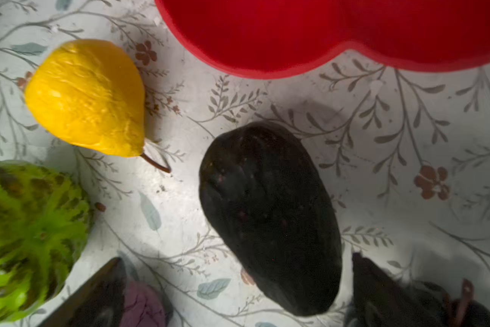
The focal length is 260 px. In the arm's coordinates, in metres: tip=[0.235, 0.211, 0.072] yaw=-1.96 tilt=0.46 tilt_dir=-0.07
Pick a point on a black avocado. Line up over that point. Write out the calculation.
Black avocado: at (268, 216)
Spot straight below the gripper: (243, 255)
Offset right in the image ≈ 0.010 m
Offset up in the image ≈ 0.017 m
Image right, in the arm's axes = (cos(yaw), sin(yaw)) = (cos(-1.96), sin(-1.96)) = (-0.379, -0.925)
Image up, in the arm's axes = (-sin(yaw), cos(yaw)) = (0.925, -0.379)
Move = offset right × image right + offset up × image up = 0.010 × (-0.379, -0.925) + 0.017 × (0.925, -0.379) = (0.012, -0.016) m
New position = tip + move = (0.235, 0.211) + (0.012, -0.016) = (0.247, 0.195) m
Distance to move = √(0.012² + (-0.016)²) = 0.02000 m
Lined up before the move (within 0.02 m)? 0.02000 ≥ 0.02, so no
